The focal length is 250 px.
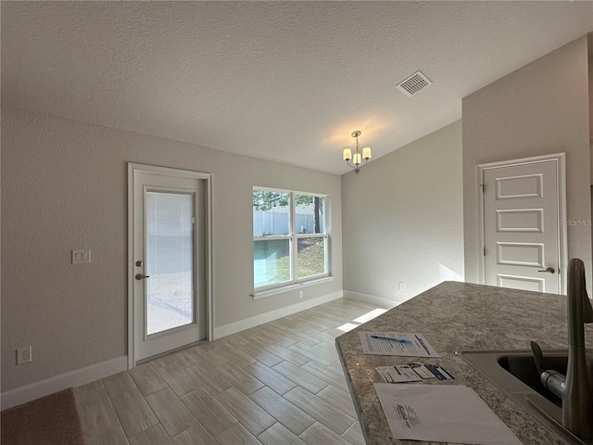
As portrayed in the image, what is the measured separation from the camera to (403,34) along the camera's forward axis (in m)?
1.97

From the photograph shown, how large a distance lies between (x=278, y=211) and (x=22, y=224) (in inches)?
111

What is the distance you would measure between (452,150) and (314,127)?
2111 mm

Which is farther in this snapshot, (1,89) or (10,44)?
(1,89)

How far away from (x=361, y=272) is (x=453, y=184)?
209 cm

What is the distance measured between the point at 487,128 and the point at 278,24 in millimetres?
2560

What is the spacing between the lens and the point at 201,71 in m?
1.98

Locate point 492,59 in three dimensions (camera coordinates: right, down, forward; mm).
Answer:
(1891, -1570, 2441)

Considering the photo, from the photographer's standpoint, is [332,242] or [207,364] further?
[332,242]

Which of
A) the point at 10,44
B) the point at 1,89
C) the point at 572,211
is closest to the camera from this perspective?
the point at 10,44

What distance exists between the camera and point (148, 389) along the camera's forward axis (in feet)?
7.22

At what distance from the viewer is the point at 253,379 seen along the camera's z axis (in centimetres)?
233

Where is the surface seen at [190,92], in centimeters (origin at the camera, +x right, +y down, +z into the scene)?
(-91, -112, 217)

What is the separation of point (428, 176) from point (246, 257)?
2983 millimetres

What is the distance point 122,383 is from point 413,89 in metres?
4.03

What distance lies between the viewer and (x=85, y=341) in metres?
2.31

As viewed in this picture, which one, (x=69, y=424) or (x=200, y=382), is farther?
(x=200, y=382)

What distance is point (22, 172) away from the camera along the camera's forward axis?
2.04 metres

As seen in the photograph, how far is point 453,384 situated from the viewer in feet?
2.30

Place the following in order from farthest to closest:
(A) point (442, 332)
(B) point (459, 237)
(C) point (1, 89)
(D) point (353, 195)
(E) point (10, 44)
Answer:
(D) point (353, 195) → (B) point (459, 237) → (C) point (1, 89) → (E) point (10, 44) → (A) point (442, 332)

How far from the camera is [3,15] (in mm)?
1378

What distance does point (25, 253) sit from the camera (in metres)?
2.05

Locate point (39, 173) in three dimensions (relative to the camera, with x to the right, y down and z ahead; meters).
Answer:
(-2.14, -0.41, 2.11)
